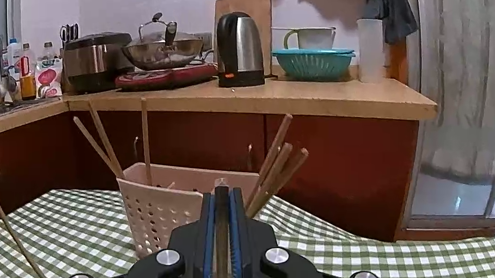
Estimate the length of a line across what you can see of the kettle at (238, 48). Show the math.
Real span ~ 13.7 cm
Opposite edges: (217, 50), (261, 47)
Span in pixels = sqrt((261 - 217)**2 + (50 - 47)**2) = 44 px
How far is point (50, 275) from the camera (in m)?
0.352
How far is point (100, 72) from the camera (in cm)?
105.7
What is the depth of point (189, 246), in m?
0.083
